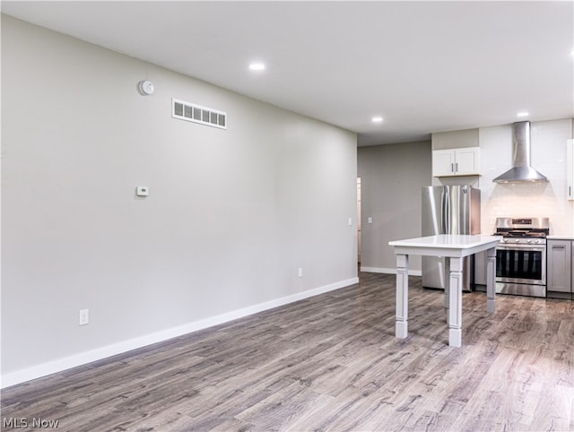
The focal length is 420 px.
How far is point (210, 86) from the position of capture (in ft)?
14.5

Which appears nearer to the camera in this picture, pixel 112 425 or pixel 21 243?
pixel 112 425

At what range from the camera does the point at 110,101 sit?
138 inches

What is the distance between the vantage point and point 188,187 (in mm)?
4176

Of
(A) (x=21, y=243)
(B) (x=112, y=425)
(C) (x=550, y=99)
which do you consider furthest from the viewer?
(C) (x=550, y=99)

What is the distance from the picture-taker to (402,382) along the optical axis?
2.94 metres

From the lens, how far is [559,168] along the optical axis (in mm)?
6094

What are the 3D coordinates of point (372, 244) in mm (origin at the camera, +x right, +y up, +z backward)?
(1736, -573, -8422)

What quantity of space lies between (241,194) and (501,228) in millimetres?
4205

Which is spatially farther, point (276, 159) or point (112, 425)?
point (276, 159)

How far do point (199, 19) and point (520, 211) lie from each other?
18.4 ft

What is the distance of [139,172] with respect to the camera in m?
3.71

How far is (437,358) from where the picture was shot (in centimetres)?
341

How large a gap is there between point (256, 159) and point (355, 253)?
297 centimetres

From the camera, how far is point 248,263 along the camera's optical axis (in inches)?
193

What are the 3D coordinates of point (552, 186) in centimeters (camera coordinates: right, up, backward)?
(393, 43, -617)

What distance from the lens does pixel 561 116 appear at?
5961mm

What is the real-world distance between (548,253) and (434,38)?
4.07m

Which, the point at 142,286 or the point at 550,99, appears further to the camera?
the point at 550,99

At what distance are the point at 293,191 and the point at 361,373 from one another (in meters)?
3.02

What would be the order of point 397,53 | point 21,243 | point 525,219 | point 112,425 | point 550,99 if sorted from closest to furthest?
point 112,425 → point 21,243 → point 397,53 → point 550,99 → point 525,219

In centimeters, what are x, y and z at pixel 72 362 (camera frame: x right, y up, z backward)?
(-165, -113, -320)

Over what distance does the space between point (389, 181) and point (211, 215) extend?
4780 mm
